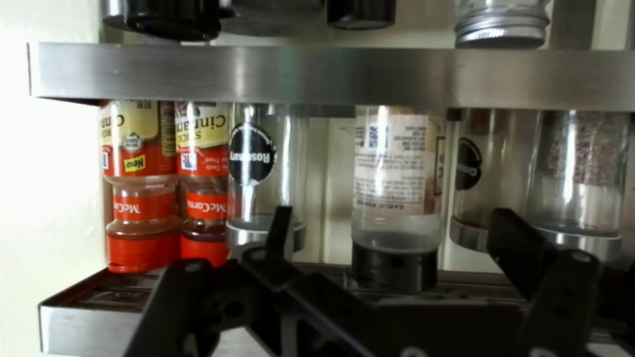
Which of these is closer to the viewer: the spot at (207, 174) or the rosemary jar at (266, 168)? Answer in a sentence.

The closer one is the rosemary jar at (266, 168).

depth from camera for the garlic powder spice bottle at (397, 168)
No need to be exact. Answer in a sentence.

The garlic powder spice bottle at (397, 168) sits about 164 millimeters away.

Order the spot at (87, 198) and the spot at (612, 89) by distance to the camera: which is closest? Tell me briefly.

The spot at (612, 89), I think.

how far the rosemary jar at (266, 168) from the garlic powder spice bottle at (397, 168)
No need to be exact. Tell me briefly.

Around 63 millimeters, point to point.

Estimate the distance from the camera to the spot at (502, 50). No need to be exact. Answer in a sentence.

I'd say 151 millimeters.

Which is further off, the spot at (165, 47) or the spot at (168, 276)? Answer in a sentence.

The spot at (165, 47) is the more distant one.

